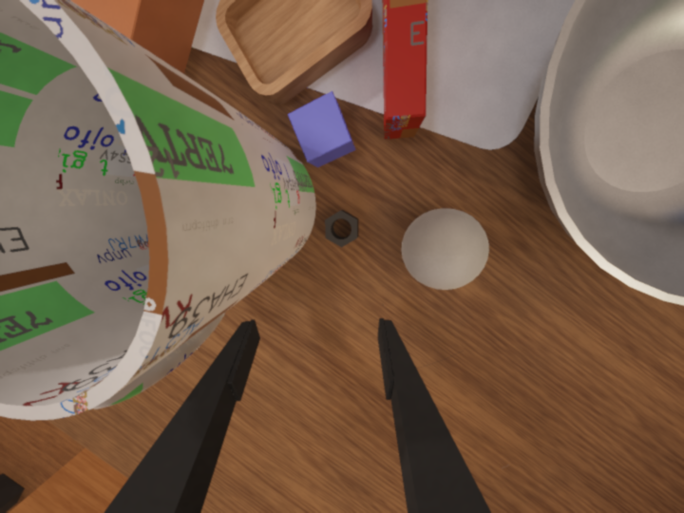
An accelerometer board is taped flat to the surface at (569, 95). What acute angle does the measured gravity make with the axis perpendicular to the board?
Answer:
about 37°
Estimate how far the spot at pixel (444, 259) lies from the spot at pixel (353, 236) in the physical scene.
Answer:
about 6 centimeters
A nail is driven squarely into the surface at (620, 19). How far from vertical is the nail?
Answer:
about 44°
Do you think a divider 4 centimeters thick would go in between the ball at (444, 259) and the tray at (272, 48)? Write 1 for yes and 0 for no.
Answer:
1
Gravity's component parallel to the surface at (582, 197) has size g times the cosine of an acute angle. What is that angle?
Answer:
about 53°
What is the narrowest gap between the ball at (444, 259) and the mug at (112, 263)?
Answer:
about 5 centimeters
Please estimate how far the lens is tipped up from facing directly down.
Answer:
about 15°
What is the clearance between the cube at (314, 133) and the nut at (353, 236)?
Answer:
about 3 centimeters
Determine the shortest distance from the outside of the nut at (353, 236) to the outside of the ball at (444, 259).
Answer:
about 3 centimeters
